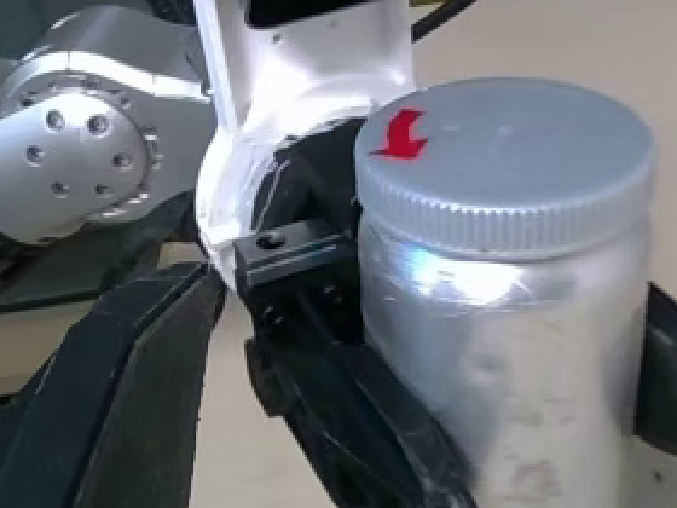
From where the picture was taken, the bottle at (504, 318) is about 5.7 inches away.
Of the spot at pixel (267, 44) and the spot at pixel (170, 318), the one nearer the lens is the spot at pixel (170, 318).
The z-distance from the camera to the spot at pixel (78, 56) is 10.1 inches.
